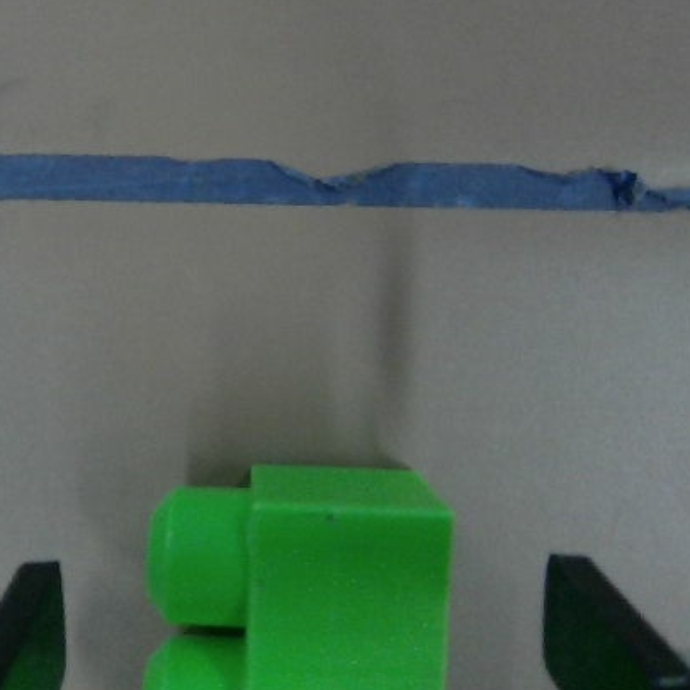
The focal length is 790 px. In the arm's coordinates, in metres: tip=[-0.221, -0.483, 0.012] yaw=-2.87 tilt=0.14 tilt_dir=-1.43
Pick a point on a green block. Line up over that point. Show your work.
Green block: at (333, 580)
Going straight down, the gripper lands at: (299, 576)
Offset right in the picture: about 0.005 m
Offset up in the picture: about 0.004 m
Picture right, in the arm's axes = (cos(yaw), sin(yaw)) = (cos(-2.87), sin(-2.87)) = (-0.963, -0.268)
Picture up, in the arm's axes = (-sin(yaw), cos(yaw)) = (0.268, -0.963)
Move = offset right * picture right + offset up * picture up = 0.005 * (-0.963, -0.268) + 0.004 * (0.268, -0.963) = (-0.004, -0.005) m
Target = tip + move = (-0.221, -0.483) + (-0.004, -0.005) = (-0.225, -0.488) m
Distance to move = sqrt((-0.004)^2 + (-0.005)^2) = 0.006 m
Already lined up (within 0.02 m)? 0.006 < 0.02, so yes
